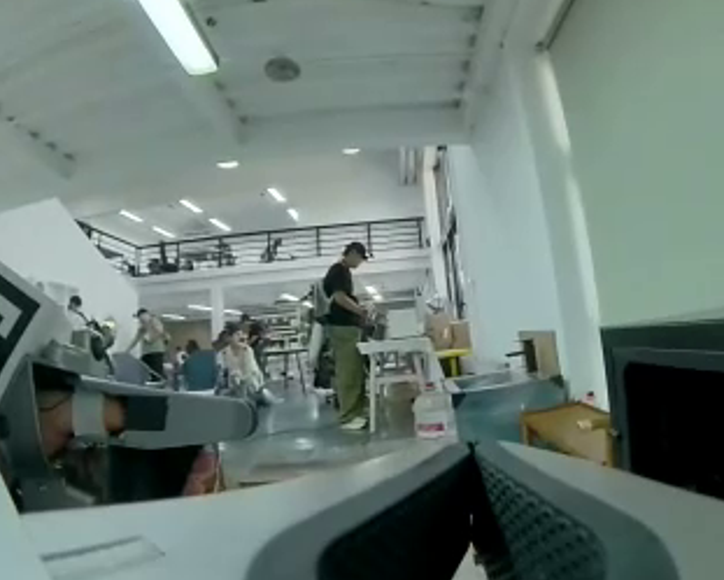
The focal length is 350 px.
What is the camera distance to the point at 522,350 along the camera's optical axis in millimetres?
1549

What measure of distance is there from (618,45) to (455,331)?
3.298 metres

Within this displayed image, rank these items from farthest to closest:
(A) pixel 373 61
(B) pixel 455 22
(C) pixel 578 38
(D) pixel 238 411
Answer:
(A) pixel 373 61, (B) pixel 455 22, (C) pixel 578 38, (D) pixel 238 411

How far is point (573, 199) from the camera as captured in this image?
4.560ft

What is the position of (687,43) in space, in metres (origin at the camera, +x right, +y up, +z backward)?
(0.871, 0.731, -0.577)

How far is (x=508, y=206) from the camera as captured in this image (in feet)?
6.273

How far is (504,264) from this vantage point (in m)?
2.118

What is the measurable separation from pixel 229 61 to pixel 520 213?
203.8 cm

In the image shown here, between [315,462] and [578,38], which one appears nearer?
[578,38]

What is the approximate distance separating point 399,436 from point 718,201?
8.348ft

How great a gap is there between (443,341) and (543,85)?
9.544 feet

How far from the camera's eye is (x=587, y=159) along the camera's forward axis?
125.8cm

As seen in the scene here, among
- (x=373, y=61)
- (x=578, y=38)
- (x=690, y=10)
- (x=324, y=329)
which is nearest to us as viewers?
(x=690, y=10)

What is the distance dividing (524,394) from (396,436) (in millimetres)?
1565

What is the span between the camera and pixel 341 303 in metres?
3.101

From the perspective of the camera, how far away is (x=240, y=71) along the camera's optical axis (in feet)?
7.063

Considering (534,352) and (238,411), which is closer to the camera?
(238,411)

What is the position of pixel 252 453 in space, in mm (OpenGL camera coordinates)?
(-901, -1259, -2741)

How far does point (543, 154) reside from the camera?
145.0 cm

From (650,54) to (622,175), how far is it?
0.457m

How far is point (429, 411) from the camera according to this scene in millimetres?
2237

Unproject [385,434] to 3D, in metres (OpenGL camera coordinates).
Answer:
(0.146, -1.145, -2.732)

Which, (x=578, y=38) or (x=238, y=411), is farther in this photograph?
(x=578, y=38)
